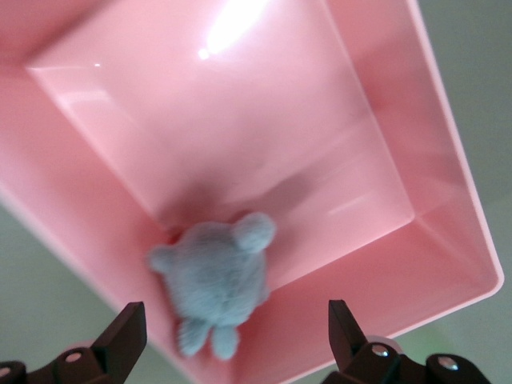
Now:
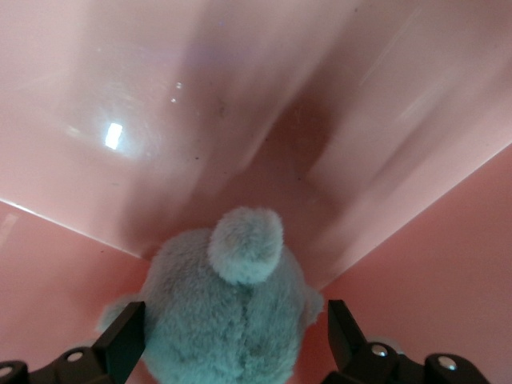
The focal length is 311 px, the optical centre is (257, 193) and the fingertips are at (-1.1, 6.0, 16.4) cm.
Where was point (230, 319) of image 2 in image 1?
[232, 268]
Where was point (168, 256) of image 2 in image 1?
[202, 228]
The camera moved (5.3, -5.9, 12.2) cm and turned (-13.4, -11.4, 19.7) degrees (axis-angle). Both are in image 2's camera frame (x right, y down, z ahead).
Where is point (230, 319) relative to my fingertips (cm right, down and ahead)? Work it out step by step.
In image 1: (232, 268)
Lens distortion: small
Without the rotation = (232, 268) rotated by (13.4, 11.4, -19.7) degrees = (307, 189)
Parallax in y = 189 − 319 = -130 px
Pixels from centre = 189 − 193 = -4 px
Depth = (focal length × move down − pixels from centre × move ahead) ÷ parallax = (311 × (-5.9) − (-4) × 12.2) ÷ (-130) = (-1834.9 − (-48.8)) ÷ (-130) = -1786.1 ÷ (-130) = 13.7 cm
Right of the camera = (x − centre x) × depth ÷ focal length = (230 − 257) × 13.7 ÷ 311 = -1.2 cm
Down from the camera = (y − centre y) × depth ÷ focal length = (319 − 193) × 13.7 ÷ 311 = 5.6 cm
From the fingertips = (right, down, depth) − fingertips = (-1.2, 5.6, 13.7) − (-1.1, 6.0, 16.4) = (-0.1, -0.4, -2.7) cm
Would the fingertips close on that exact spot? maybe
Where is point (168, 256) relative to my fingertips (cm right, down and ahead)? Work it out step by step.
In image 1: (202, 228)
Lens distortion: small
Without the rotation = (202, 228) rotated by (13.4, 11.4, -19.7) degrees = (266, 162)
Parallax in x = 266 − 168 = 98 px
Pixels from centre = 266 − 257 = 9 px
Depth = (focal length × move right − pixels from centre × move ahead) ÷ parallax = (311 × 5.3 − 9 × 12.2) ÷ 98 = (1648.3 − 109.8) ÷ 98 = 1538.5 ÷ 98 = 15.7 cm
Right of the camera = (x − centre x) × depth ÷ focal length = (168 − 257) × 15.7 ÷ 311 = -4.5 cm
Down from the camera = (y − centre y) × depth ÷ focal length = (256 − 193) × 15.7 ÷ 311 = 3.2 cm
From the fingertips = (right, down, depth) − fingertips = (-4.5, 3.2, 15.7) − (-1.1, 6.0, 16.4) = (-3.4, -2.8, -0.7) cm
Would the fingertips close on that exact spot? no
